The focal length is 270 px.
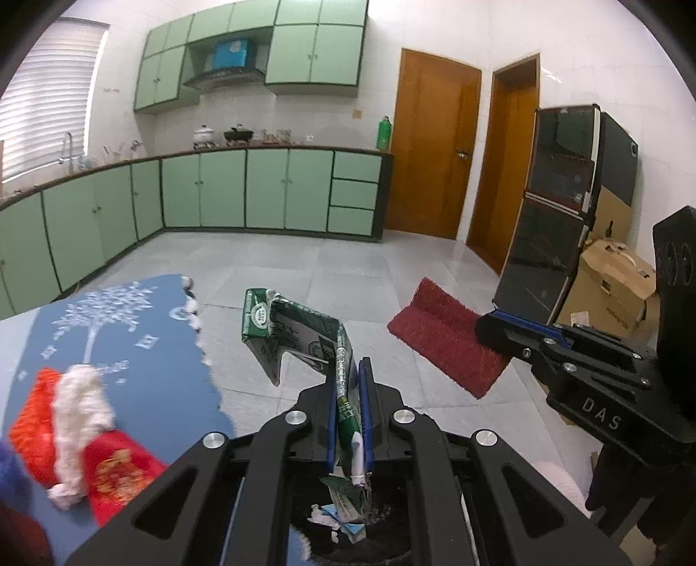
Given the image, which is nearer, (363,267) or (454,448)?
(454,448)

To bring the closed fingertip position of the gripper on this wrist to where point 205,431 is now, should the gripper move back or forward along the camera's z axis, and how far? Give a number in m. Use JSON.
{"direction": "forward", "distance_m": 0.050}

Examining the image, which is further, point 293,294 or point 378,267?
point 378,267

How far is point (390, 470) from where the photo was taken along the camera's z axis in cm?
6.7

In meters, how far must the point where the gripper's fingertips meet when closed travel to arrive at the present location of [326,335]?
0.023

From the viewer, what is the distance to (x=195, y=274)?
4.763 feet

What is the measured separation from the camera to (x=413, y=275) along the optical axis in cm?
173.6

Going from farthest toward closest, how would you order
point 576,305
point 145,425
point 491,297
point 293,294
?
1. point 491,297
2. point 293,294
3. point 576,305
4. point 145,425

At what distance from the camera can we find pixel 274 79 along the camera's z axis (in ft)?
5.237

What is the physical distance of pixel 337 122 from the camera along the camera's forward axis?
216.0cm

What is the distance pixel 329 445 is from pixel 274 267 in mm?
1634

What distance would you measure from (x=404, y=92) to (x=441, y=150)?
0.704 m

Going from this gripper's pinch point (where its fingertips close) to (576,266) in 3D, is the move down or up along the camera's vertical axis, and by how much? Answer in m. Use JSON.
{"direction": "up", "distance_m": 0.157}

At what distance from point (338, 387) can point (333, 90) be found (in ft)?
8.331

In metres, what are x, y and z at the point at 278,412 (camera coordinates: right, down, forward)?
(-0.218, 0.360, 0.756)

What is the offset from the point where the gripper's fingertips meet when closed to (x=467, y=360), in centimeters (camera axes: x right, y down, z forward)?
(8.1, 0.9, 3.4)

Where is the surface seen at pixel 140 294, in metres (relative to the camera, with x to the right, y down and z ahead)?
(-0.334, -0.004, 0.332)

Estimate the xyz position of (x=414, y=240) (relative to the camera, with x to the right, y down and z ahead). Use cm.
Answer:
(63.3, -54.0, 247.6)

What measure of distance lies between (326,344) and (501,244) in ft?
8.450

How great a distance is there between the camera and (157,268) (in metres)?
1.482

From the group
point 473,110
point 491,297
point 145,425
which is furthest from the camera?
point 473,110

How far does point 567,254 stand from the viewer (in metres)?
0.827

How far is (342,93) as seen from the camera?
6.252ft

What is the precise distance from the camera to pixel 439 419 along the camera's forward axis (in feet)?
2.532

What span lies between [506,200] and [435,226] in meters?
0.825

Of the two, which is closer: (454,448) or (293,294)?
(454,448)

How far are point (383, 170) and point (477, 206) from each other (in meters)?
1.159
